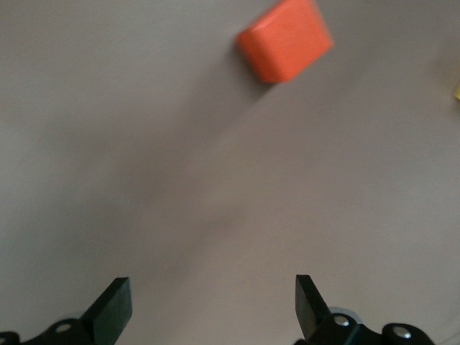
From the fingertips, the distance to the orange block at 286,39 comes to 7.1 in.
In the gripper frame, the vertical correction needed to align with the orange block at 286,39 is 6.4 in up.
